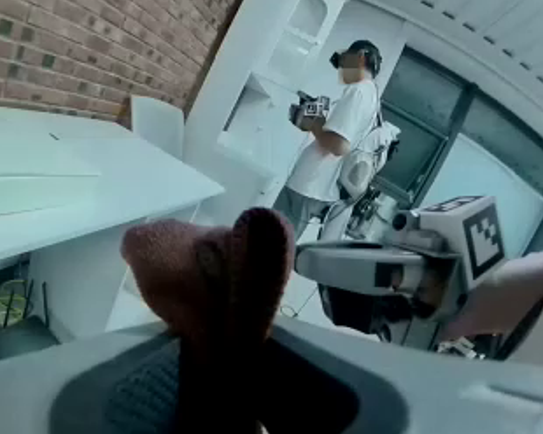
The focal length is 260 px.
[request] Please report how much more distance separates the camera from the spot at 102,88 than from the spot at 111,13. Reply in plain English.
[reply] by 17.8 cm
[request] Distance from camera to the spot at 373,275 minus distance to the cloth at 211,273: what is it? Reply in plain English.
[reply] by 10.5 cm
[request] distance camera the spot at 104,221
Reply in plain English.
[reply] It's roughly 38.9 cm from the lens.
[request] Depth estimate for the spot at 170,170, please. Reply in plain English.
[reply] I'd say 81.0 cm.
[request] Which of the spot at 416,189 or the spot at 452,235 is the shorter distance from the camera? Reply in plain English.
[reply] The spot at 452,235 is closest.
